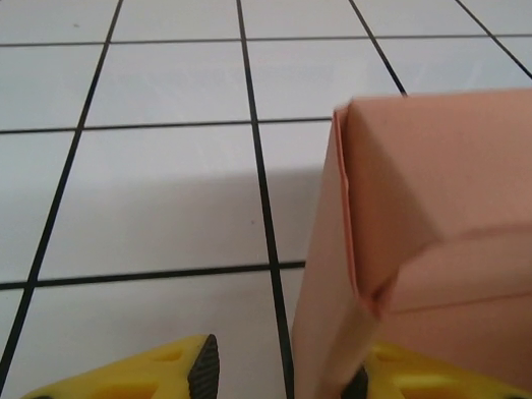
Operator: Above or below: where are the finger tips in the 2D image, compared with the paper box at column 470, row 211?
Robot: below
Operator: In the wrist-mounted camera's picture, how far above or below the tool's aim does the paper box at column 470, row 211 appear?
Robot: up 4.8 centimeters
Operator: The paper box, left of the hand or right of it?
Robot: right
